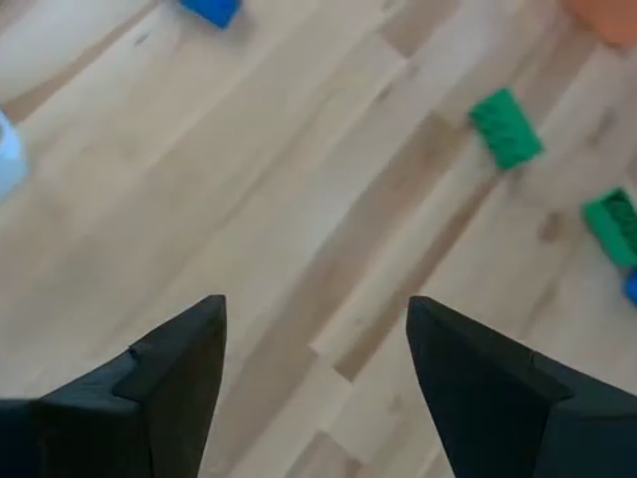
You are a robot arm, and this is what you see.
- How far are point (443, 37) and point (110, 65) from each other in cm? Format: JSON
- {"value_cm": 28.9}
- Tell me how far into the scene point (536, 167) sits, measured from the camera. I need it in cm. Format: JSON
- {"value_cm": 40.4}
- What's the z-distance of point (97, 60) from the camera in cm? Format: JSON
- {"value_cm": 31.3}
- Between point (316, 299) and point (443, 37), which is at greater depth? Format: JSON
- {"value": "point (443, 37)"}
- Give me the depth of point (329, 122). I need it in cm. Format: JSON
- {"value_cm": 35.6}
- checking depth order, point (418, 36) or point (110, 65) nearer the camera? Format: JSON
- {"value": "point (110, 65)"}
